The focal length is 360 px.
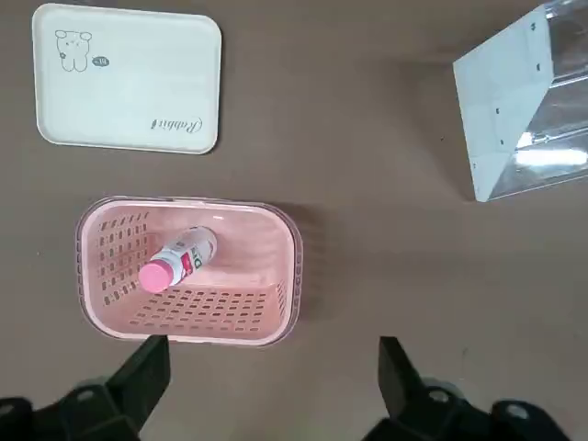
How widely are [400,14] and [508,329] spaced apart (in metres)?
0.595

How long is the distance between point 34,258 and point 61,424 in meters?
0.701

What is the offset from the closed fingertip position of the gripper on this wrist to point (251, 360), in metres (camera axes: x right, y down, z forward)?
(-0.076, 0.207, 0.522)

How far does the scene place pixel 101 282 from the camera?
1.652 feet

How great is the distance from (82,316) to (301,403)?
0.451 meters

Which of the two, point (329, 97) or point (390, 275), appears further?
point (390, 275)

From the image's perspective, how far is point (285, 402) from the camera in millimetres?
692

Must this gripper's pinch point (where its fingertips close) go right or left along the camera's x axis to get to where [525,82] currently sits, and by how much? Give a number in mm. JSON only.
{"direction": "right", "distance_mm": 286}

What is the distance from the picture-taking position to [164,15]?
0.578 metres

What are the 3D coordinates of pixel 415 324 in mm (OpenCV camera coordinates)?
(225, 186, 665)

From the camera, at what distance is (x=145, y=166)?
0.621m

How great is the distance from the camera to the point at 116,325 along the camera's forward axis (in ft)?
1.643

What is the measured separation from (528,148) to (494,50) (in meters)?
0.169

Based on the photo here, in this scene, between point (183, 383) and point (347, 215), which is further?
point (183, 383)

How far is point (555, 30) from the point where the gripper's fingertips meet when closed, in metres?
0.448

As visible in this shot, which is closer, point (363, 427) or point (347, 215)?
point (347, 215)

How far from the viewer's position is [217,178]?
624mm

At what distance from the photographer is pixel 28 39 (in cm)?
58.9

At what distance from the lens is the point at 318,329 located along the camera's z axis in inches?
26.26

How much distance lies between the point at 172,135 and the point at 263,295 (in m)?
0.318

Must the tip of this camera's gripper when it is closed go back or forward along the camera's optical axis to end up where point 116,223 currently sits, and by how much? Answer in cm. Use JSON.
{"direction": "forward", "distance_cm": 36.2}

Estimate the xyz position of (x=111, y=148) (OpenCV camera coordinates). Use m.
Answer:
(-0.320, -0.134, 0.616)

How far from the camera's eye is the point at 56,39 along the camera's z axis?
0.586 meters

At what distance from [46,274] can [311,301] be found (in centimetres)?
49.4

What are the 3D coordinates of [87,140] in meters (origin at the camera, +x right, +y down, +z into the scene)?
(-0.360, -0.148, 0.612)
